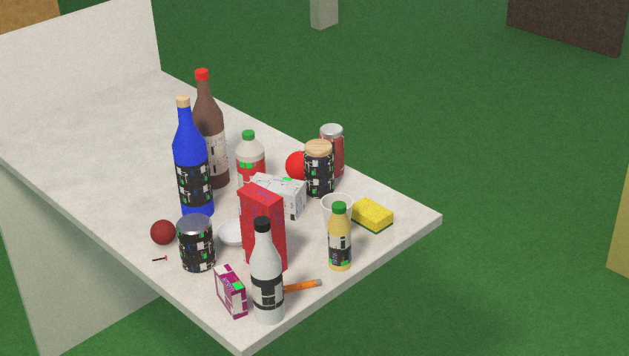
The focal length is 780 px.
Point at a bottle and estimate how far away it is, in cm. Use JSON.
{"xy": [249, 158], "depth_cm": 183.5}
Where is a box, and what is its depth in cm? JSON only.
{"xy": [231, 291], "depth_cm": 149.3}
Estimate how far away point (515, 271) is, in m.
2.964
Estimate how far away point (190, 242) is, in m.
1.603
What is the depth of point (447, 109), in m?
4.045
